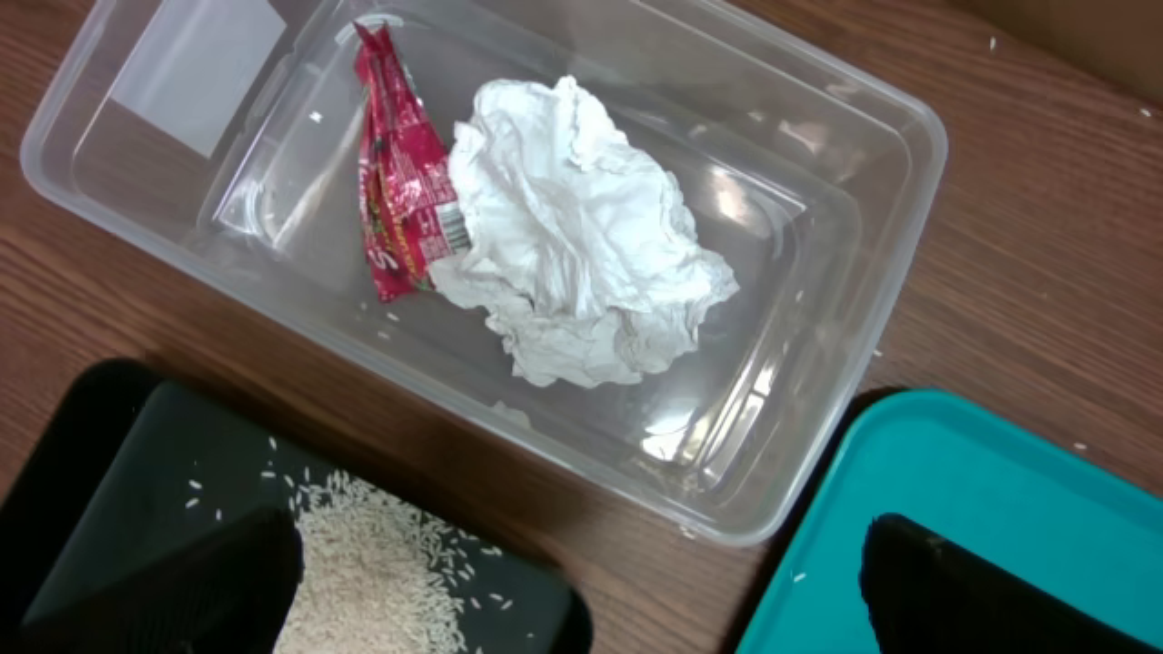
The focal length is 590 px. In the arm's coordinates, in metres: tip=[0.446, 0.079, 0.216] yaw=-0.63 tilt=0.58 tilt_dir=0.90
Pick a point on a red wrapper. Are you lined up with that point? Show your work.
Red wrapper: pixel (409, 215)
Going straight down, the gripper lands at: (568, 459)
Offset right in the image ≈ -0.082 m
Offset up in the image ≈ 0.114 m
Image right, in the arm's axes = (cos(yaw), sin(yaw)) = (cos(-0.63), sin(-0.63)) = (0.808, -0.589)
Image up, in the arm's axes = (-sin(yaw), cos(yaw)) = (0.589, 0.808)
Move = offset right * image right + offset up * image up = -0.082 * (0.808, -0.589) + 0.114 * (0.589, 0.808) = (0.001, 0.140) m
Target = tip + move = (0.446, 0.079) + (0.001, 0.140) = (0.447, 0.219) m
Length of the move = sqrt(0.001^2 + 0.140^2) = 0.140 m
Lined up (within 0.02 m)? 0.140 >= 0.02, so no
